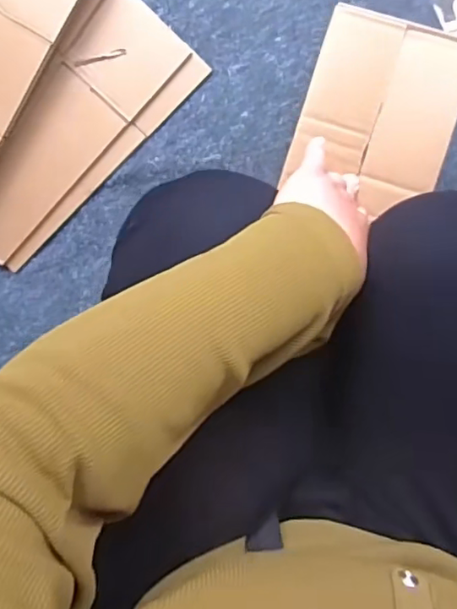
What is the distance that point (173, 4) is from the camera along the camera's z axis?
668 mm

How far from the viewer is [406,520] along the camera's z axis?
0.410 m

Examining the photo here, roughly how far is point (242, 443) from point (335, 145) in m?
0.258

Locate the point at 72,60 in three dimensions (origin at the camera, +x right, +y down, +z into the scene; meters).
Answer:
(-0.206, -0.322, 0.679)

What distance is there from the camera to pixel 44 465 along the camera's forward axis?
0.271 metres

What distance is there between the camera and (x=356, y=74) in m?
0.467

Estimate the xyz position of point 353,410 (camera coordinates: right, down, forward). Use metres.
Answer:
(0.085, 0.065, 0.412)

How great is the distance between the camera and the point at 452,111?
46.2 centimetres

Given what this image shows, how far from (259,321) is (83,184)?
1.683ft

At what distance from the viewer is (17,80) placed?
25.63 inches

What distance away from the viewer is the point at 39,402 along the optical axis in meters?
0.276

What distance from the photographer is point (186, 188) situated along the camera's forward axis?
42.2 centimetres

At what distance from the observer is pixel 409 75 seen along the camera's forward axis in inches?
18.11

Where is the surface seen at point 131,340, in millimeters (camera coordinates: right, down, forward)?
(-49, 14, 294)
